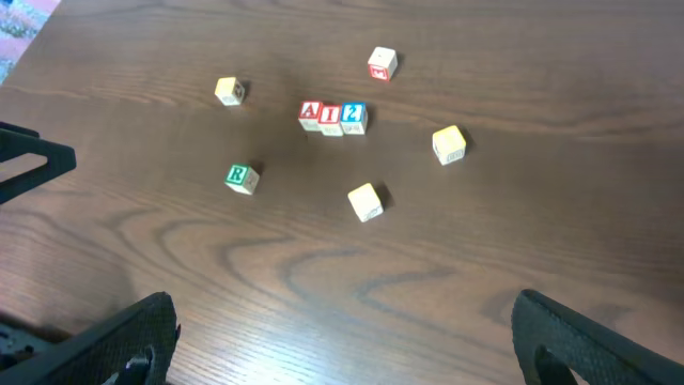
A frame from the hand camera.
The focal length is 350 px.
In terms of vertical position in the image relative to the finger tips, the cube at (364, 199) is further up.
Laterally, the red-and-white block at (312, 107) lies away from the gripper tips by 3.9 cm to the left.
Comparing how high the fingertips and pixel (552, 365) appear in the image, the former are higher.
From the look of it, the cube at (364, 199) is 40.4 cm from the camera.
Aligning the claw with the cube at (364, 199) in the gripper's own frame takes 2.8 cm to the right and 10.6 cm down.
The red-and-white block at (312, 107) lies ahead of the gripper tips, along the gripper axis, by 40.8 cm.
